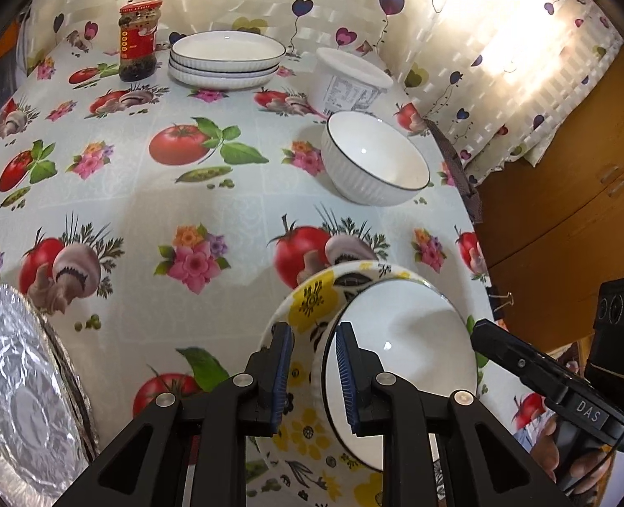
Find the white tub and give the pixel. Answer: (351, 87)
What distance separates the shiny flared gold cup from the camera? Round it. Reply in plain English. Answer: I can't tell, because I don't see any shiny flared gold cup.
